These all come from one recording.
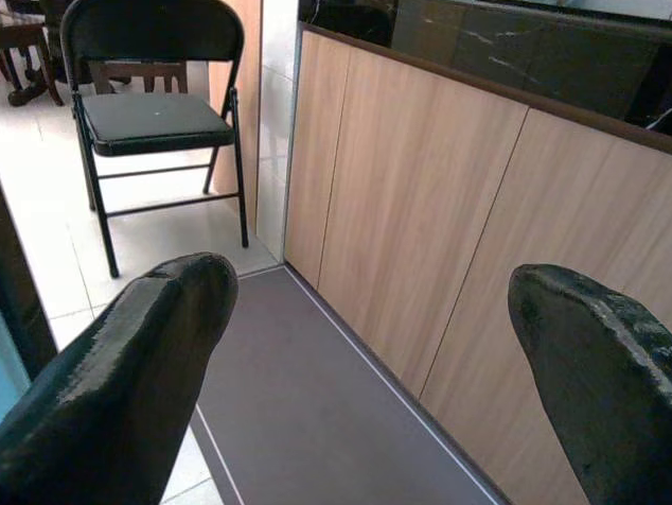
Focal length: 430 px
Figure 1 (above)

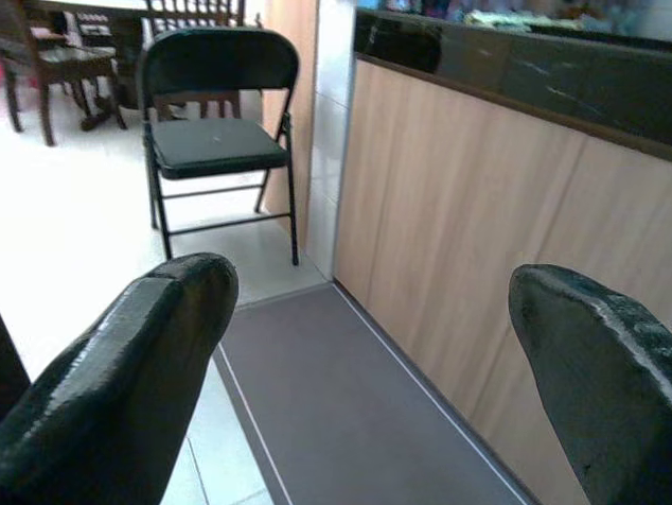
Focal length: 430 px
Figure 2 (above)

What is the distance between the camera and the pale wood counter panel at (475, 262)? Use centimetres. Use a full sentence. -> The distance from the camera to the pale wood counter panel at (475, 262) is 90.9 centimeters.
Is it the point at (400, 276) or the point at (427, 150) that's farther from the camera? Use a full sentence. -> Comparing the point at (400, 276) with the point at (427, 150), the object at greater depth is the point at (400, 276).
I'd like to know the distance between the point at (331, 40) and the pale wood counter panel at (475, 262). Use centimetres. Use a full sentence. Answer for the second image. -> From the point at (331, 40) to the pale wood counter panel at (475, 262) it is 72.7 centimeters.
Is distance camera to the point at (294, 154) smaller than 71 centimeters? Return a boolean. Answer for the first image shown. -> False
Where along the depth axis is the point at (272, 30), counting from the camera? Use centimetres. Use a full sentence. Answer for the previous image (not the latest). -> The z-distance from the camera to the point at (272, 30) is 115.7 centimeters.
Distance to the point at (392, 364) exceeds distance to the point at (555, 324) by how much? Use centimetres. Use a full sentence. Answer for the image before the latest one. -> The camera's distance to the point at (392, 364) is greater than its distance to the point at (555, 324) by 101.4 centimeters.
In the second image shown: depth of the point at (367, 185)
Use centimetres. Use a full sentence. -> Along the camera's viewing axis, the point at (367, 185) is 119.8 centimeters out.
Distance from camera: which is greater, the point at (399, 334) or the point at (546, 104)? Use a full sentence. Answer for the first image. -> Measured from the camera, the farther of the point at (399, 334) and the point at (546, 104) is the point at (399, 334).
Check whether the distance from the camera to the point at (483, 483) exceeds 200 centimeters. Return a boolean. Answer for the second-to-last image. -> False
